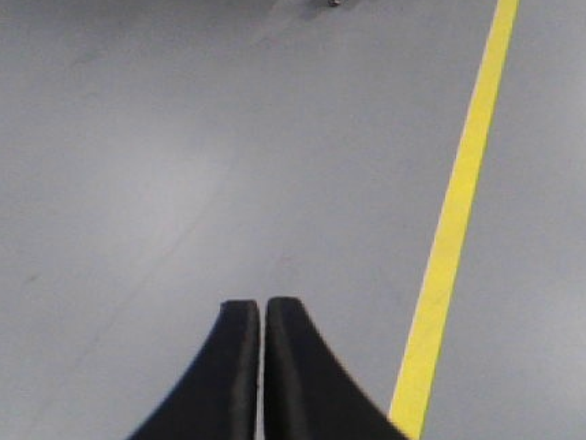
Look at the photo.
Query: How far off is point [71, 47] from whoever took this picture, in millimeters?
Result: about 1932 millimeters
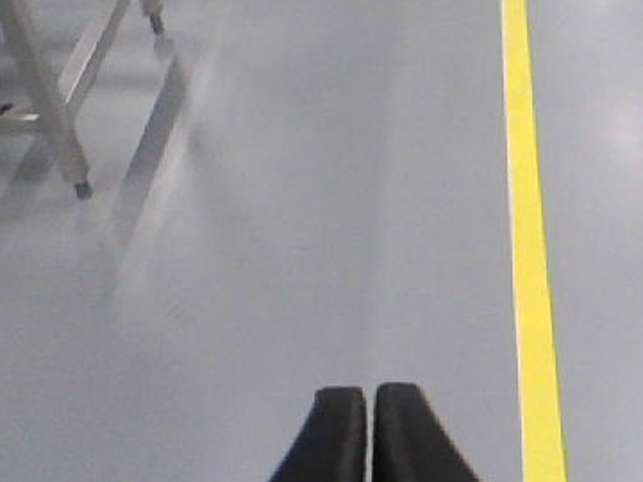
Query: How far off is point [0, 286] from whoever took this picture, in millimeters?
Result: about 1547 millimeters
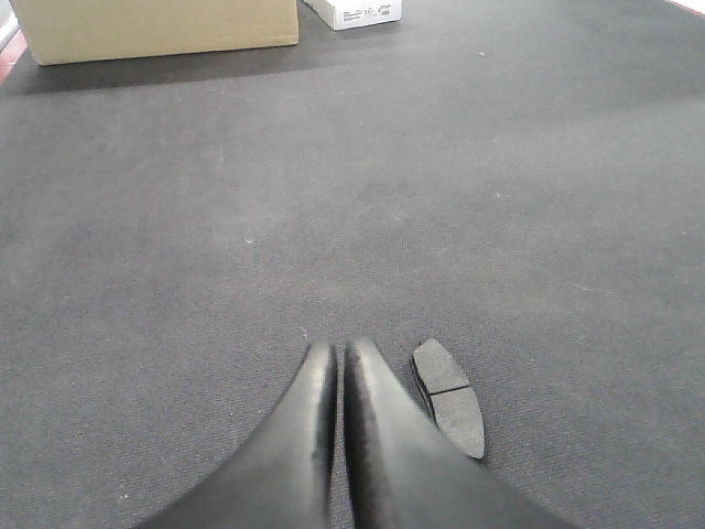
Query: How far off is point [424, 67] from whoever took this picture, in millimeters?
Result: about 882 millimeters
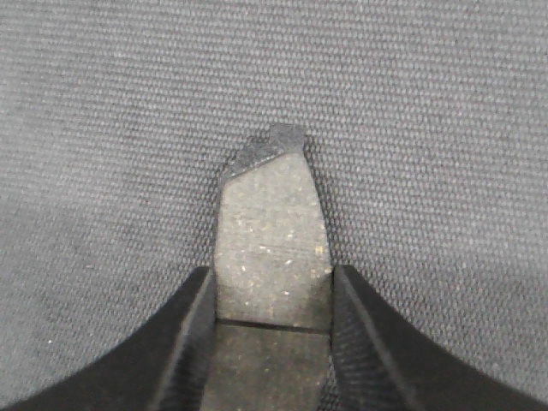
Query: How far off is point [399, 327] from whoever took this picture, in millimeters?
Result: about 85 millimeters
